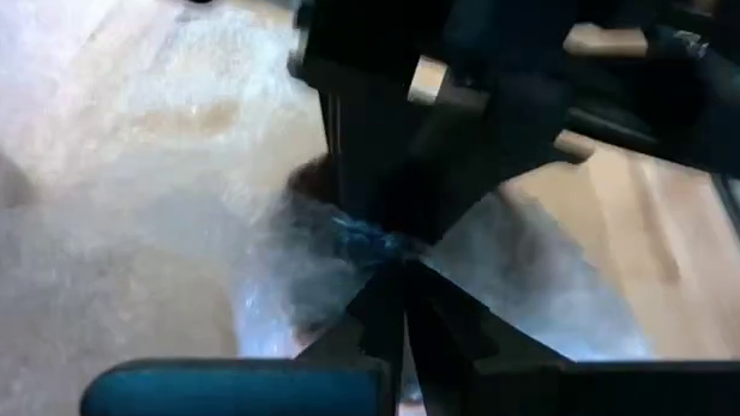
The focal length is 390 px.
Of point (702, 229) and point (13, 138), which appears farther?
point (702, 229)

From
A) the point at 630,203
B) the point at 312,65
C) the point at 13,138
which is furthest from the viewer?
the point at 630,203

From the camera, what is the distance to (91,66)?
24.9cm

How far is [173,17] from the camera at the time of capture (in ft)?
0.940

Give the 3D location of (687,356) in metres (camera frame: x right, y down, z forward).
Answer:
(0.188, 0.088, 0.227)

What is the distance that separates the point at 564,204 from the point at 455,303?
22.5 cm

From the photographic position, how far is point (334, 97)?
0.335 ft

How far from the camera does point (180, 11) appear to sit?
0.291 metres

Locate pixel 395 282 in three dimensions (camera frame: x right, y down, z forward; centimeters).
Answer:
(0.6, 1.7, 9.0)

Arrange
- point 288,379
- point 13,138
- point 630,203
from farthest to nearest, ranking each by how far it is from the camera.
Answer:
point 630,203, point 13,138, point 288,379

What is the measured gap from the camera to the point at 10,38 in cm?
25.0

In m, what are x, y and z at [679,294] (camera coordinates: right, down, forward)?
(0.201, 0.056, 0.249)

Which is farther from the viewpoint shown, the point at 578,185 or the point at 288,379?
the point at 578,185

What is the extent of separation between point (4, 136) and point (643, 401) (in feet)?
0.970

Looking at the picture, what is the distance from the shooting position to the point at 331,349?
0.060m

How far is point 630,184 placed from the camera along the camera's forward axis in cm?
29.3

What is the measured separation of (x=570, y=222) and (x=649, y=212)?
72mm

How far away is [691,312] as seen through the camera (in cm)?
24.4

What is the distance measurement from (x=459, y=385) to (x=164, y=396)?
45mm

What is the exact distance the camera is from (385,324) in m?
0.068

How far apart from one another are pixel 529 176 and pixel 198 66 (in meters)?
0.243
